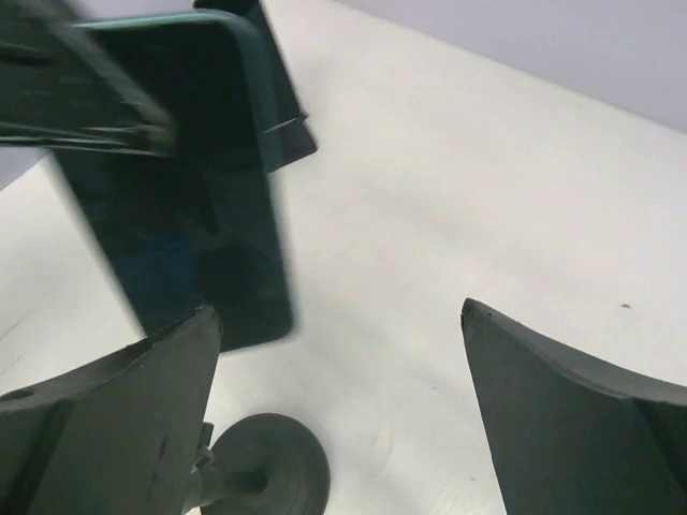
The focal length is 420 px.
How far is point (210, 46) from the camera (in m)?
0.125
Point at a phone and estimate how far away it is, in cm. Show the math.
Position in the image: (183, 222)
Edge pixels: (74, 194), (266, 176)
Size in the image = sqrt((266 - 74)**2 + (194 - 176)**2) = 193 px
Physical size ~ 6.5 cm
Depth = focal length * physical size / size in the image = 420 * 6.5 / 193 = 14.1 cm
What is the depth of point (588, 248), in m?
0.419
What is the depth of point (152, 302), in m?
0.174
